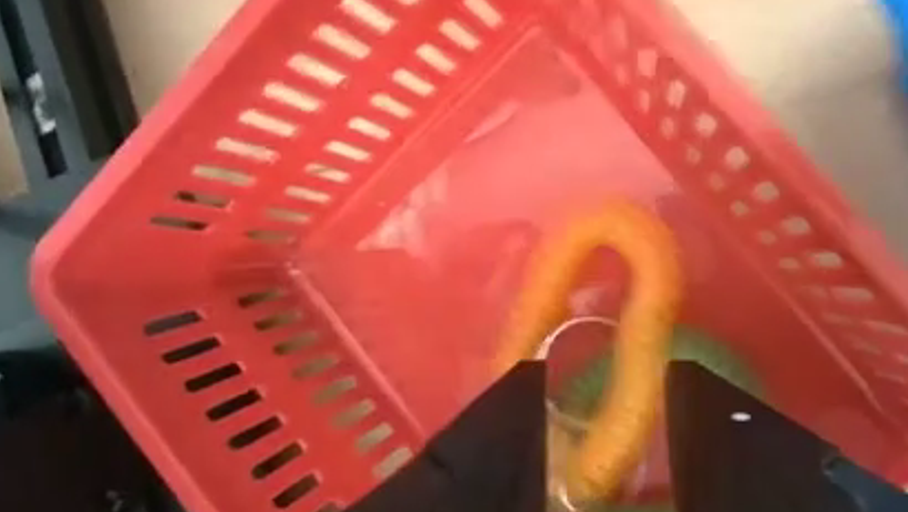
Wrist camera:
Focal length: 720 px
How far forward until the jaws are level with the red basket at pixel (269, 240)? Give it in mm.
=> 62 mm along the approach axis.
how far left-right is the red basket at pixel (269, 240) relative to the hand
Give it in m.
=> It's 0.073 m left.
